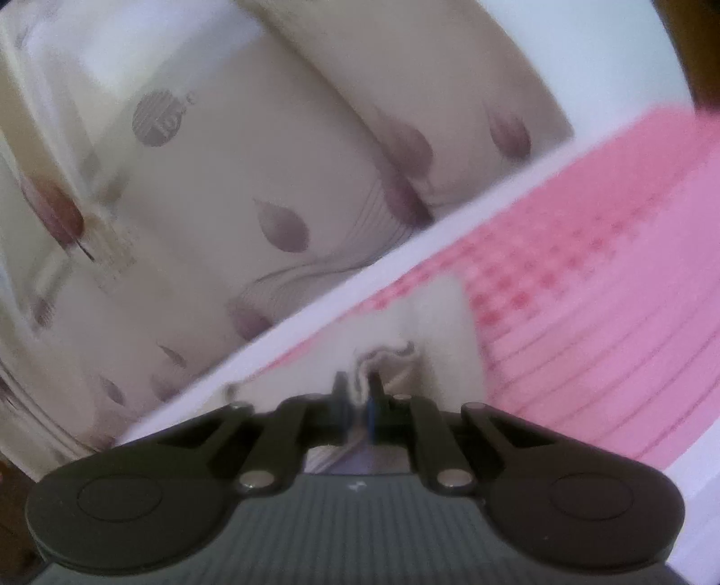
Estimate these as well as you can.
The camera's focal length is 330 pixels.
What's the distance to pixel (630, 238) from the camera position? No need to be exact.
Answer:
18 cm
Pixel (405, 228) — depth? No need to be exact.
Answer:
44 cm
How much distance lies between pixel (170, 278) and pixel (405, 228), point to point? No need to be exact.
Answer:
34 cm
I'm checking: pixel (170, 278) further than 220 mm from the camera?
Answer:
yep
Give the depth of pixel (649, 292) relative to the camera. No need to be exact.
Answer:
15 cm
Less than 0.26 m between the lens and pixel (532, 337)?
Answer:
yep
